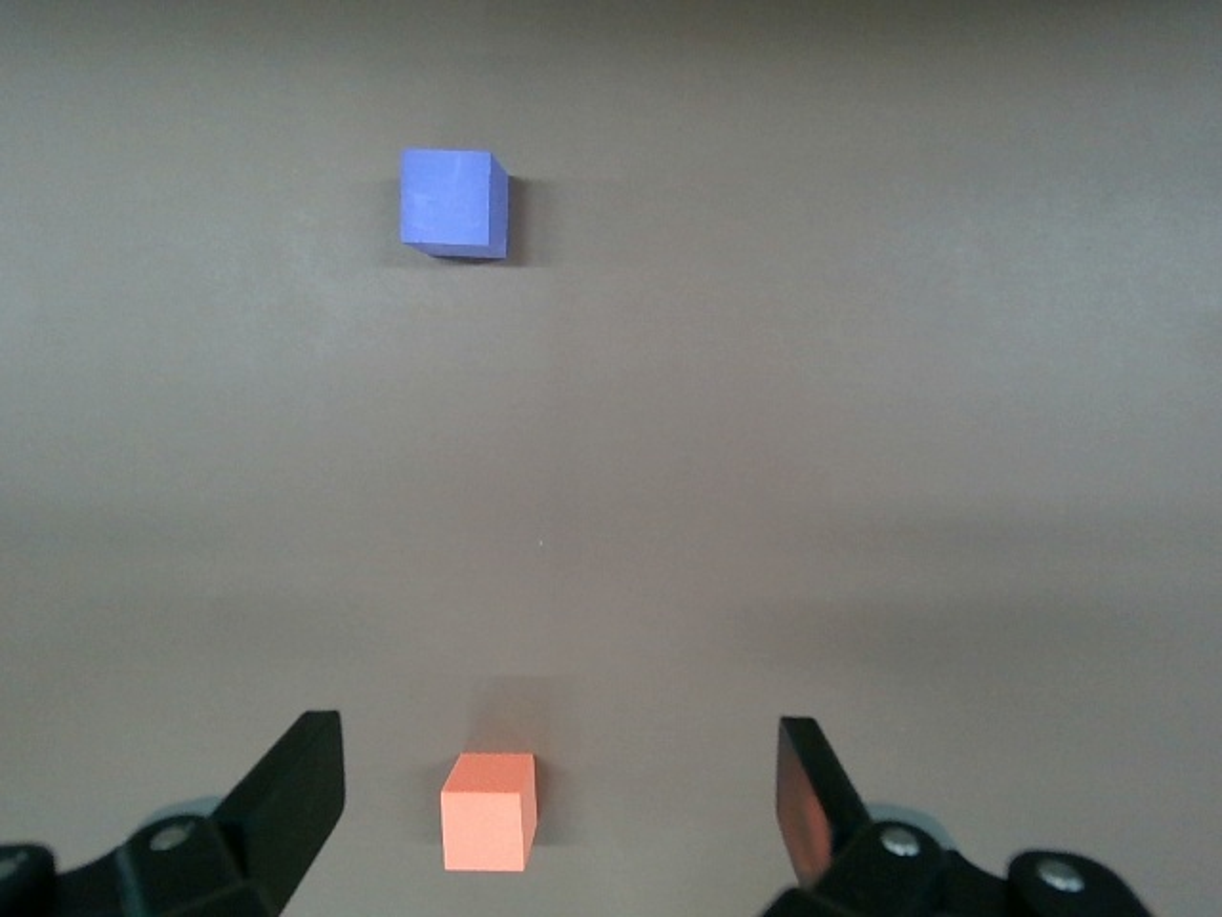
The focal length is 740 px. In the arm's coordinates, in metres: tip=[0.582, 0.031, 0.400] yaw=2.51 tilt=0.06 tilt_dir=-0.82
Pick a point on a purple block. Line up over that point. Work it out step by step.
Purple block: pixel (453, 201)
Going straight down, the gripper lands at: (626, 484)
Gap right in the image ≈ -0.111 m
Gap up in the image ≈ 0.196 m
Image right, in the arm's axes = (cos(yaw), sin(yaw)) = (cos(2.51), sin(2.51)) = (-0.807, 0.590)
Image up, in the arm's axes = (-sin(yaw), cos(yaw)) = (-0.590, -0.807)
Move = gap right × image right + gap up × image up = -0.111 × (-0.807, 0.590) + 0.196 × (-0.590, -0.807) = (-0.026, -0.224) m
Goal = tip + move = (0.582, 0.031) + (-0.026, -0.224) = (0.556, -0.193) m
Length of the move = √((-0.026)² + (-0.224)²) = 0.226 m
Already lined up (within 0.02 m)? 0.226 ≥ 0.02, so no
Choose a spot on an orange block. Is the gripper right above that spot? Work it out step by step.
Orange block: pixel (491, 812)
Going straight down, the gripper lands at: (626, 484)
Gap right in the image ≈ -0.101 m
Gap up in the image ≈ -0.238 m
Image right, in the arm's axes = (cos(yaw), sin(yaw)) = (cos(2.51), sin(2.51)) = (-0.807, 0.590)
Image up, in the arm's axes = (-sin(yaw), cos(yaw)) = (-0.590, -0.807)
Move = gap right × image right + gap up × image up = -0.101 × (-0.807, 0.590) + (-0.238) × (-0.590, -0.807) = (0.222, 0.132) m
Goal = tip + move = (0.582, 0.031) + (0.222, 0.132) = (0.804, 0.163) m
Length of the move = √(0.222² + 0.132²) = 0.258 m
Lined up (within 0.02 m)? 0.258 ≥ 0.02, so no
